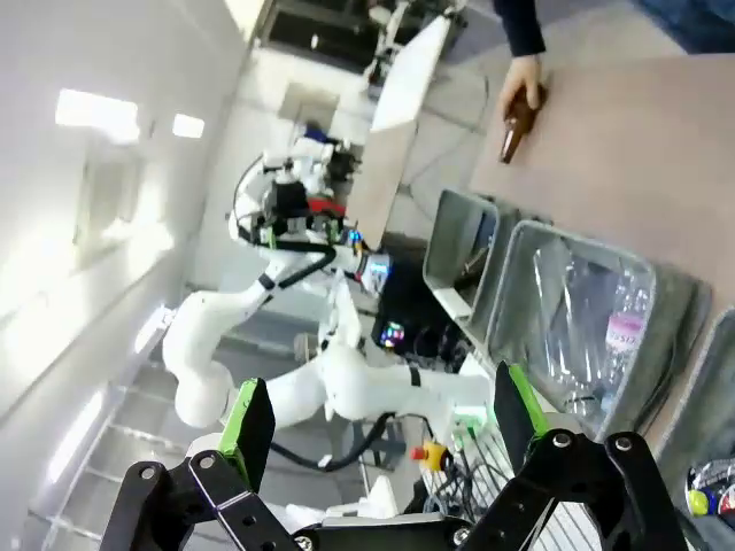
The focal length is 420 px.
Looking through the camera, the point at (269,133) is about 5.48 m away.
The additional distance from the camera to the point at (167,271), beyond the point at (512,324), is 4.17 m.
Comparing how far the point at (434,281) and the point at (345,47) are from the camera, the nearer is the point at (434,281).
The distance of the point at (167,271) from the point at (269,133) is about 2.34 m.
The point at (434,281) and the point at (17,354) sit about 2.40 m from each other.
The distance between the lens and the point at (17,354) is 1.81 m.
The photo places the point at (564,134) at a depth of 0.68 m.
